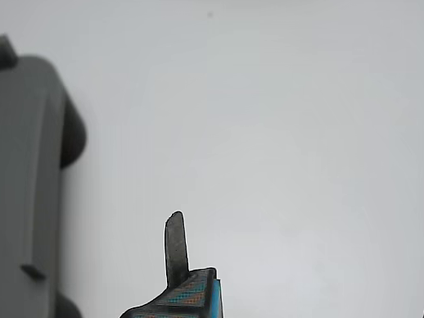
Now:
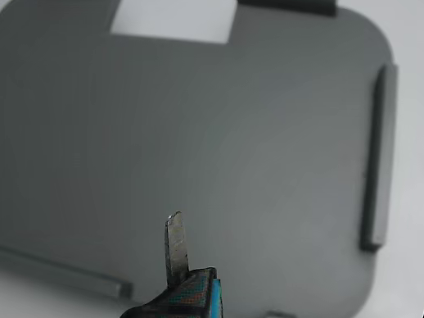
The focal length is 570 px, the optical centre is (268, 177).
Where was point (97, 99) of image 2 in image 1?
out of view
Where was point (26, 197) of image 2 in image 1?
out of view
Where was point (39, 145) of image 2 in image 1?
out of view
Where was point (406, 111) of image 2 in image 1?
[109, 140]
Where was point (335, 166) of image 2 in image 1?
[9, 202]
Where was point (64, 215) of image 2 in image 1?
out of view
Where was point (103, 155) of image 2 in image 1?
out of view
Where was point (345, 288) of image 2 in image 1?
[28, 309]
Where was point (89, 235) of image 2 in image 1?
out of view
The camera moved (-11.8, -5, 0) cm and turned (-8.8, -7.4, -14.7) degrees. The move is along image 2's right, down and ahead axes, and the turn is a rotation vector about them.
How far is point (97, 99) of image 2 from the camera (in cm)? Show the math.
Match in image 1: out of view, so can't triangulate
Depth ≈ 27.5 cm
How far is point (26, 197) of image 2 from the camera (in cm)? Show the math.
Match in image 1: out of view, so can't triangulate
Depth ≈ 26.0 cm
